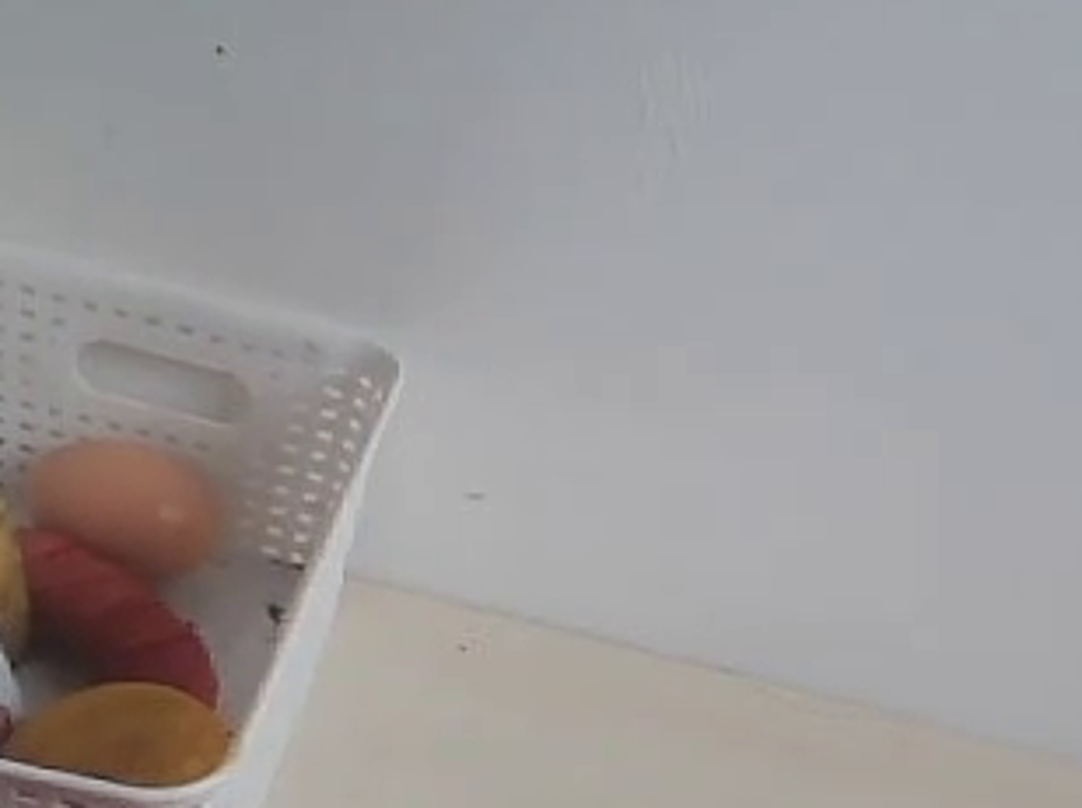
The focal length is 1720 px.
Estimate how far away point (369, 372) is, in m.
0.533
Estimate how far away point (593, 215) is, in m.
0.503
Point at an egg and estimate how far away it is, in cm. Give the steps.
Location: (134, 501)
Edges: (45, 455), (215, 545)
Size in pixels = sqrt((215 - 45)^2 + (545 - 455)^2) = 192 px
Physical size ≈ 5.7 cm
Depth = focal length * physical size / size in pixels = 1720 * 5.7 / 192 = 51.1 cm
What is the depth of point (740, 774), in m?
0.550
